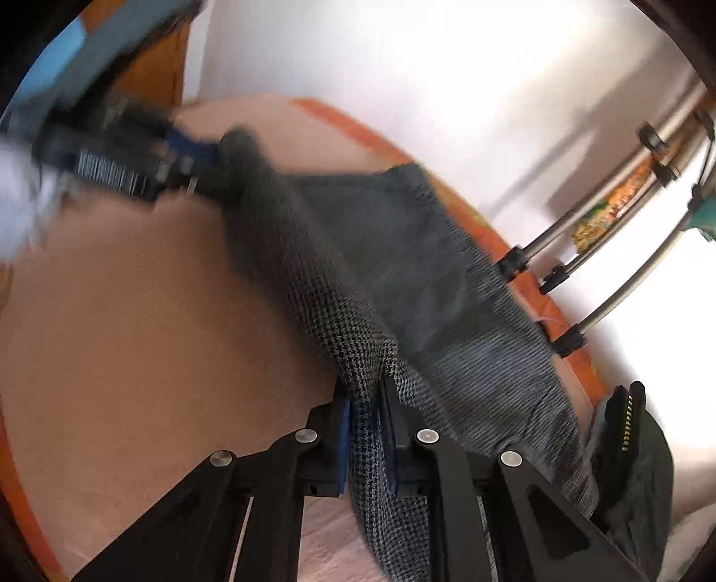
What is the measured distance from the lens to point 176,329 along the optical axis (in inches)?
6.19

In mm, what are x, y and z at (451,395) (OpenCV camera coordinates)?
(64, 60, 181)

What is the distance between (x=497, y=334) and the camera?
0.215 m

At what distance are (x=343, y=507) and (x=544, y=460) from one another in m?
0.167

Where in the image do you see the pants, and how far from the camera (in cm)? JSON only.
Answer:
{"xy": [403, 269], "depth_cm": 22.1}

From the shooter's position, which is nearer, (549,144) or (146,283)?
(146,283)

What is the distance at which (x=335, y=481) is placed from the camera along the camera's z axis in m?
0.064

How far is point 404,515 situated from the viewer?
0.116m

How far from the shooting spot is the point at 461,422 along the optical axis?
17.2cm

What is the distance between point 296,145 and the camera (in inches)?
12.78

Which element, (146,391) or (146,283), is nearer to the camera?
(146,391)

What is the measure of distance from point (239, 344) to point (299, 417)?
0.201ft

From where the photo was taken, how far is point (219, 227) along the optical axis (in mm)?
209

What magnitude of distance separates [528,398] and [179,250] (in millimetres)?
314

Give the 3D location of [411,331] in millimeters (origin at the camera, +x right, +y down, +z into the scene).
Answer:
(36, 15, 195)

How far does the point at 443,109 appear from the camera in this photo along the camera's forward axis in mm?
321

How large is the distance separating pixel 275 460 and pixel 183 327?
0.457 feet

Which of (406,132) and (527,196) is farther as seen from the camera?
(406,132)
